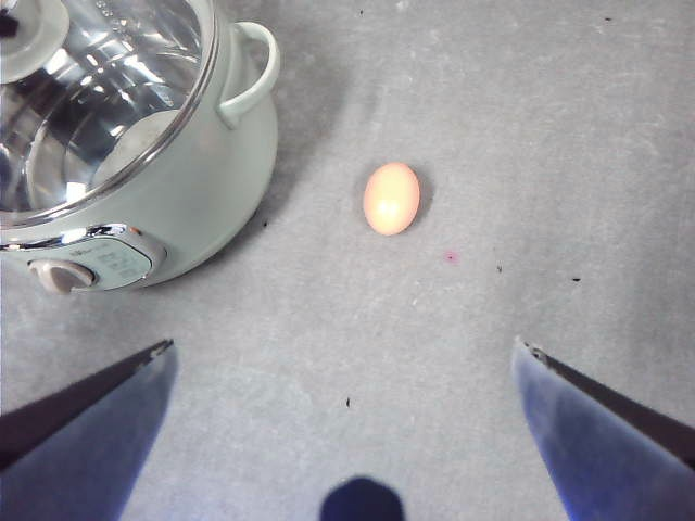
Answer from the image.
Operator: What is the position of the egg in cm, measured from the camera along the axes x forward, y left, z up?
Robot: (36.4, -2.7, 4.9)
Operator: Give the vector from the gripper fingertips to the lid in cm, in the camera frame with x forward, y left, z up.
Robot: (28.1, 21.2, 18.0)
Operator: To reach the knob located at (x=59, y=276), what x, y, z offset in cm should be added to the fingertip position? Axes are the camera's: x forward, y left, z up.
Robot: (19.2, 19.6, 1.4)
